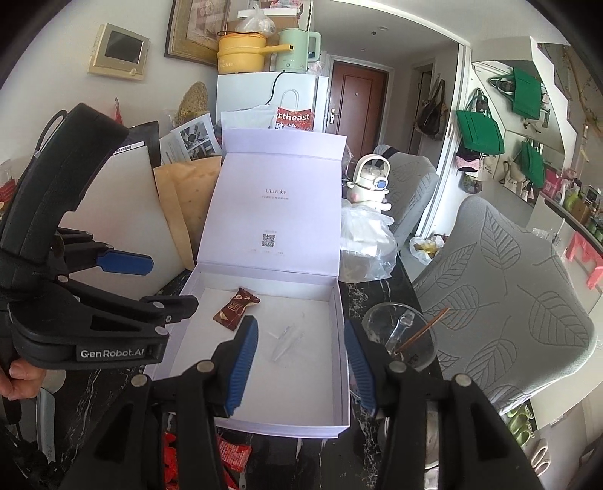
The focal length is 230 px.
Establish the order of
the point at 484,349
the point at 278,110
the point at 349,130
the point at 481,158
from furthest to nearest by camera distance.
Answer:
the point at 349,130 → the point at 481,158 → the point at 278,110 → the point at 484,349

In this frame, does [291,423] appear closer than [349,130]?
Yes

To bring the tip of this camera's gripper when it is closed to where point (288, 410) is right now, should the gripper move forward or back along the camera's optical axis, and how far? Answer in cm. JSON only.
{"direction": "forward", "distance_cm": 10.5}

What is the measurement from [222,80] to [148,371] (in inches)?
44.93

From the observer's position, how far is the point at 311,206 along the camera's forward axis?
0.377 m

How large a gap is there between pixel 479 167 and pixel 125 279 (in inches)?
86.15

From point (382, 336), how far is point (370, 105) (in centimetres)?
405.5

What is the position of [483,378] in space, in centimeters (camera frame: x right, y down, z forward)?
(33.0, 21.2, 27.8)

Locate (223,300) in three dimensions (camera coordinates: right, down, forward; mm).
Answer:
(-124, 65, 359)

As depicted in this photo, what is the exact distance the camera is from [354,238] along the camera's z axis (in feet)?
1.215

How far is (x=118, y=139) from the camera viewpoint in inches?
2.37

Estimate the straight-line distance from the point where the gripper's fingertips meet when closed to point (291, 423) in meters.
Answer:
0.178

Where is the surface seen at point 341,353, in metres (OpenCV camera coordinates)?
(0.049, 0.110, 0.256)

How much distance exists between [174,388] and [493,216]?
22.88 inches

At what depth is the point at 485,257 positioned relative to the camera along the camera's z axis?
371 millimetres

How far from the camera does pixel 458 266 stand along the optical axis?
16.88 inches

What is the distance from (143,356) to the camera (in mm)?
90

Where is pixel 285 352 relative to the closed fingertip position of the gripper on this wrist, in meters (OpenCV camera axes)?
(-0.020, 0.089, 0.169)

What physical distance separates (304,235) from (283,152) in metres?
0.174

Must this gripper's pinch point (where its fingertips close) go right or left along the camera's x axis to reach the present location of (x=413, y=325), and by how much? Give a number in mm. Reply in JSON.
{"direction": "right", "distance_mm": 131}

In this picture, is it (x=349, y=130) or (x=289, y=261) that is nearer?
(x=289, y=261)

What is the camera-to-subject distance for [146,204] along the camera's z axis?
0.316 meters

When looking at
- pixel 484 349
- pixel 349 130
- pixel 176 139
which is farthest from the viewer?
pixel 349 130

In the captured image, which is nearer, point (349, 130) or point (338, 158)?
point (338, 158)

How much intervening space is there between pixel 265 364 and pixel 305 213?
23.9 centimetres

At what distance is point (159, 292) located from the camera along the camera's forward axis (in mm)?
358

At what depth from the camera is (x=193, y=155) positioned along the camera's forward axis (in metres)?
0.593
